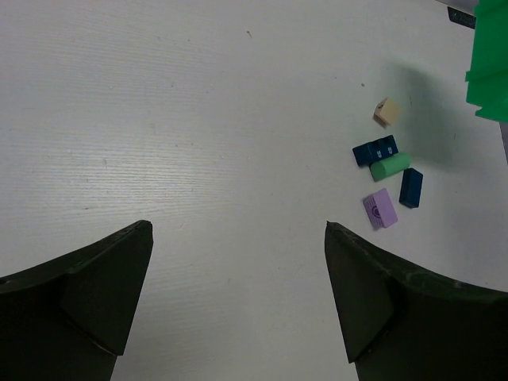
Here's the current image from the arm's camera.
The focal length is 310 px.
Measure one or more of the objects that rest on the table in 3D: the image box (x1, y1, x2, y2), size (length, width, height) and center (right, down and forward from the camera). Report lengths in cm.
1. purple block: [364, 188, 398, 228], [5.2, 3.2, 2.5], [18.5, 2.7, 46.5] cm
2. dark blue block: [352, 135, 398, 167], [6.1, 3.1, 3.0], [18.3, -5.9, 47.6] cm

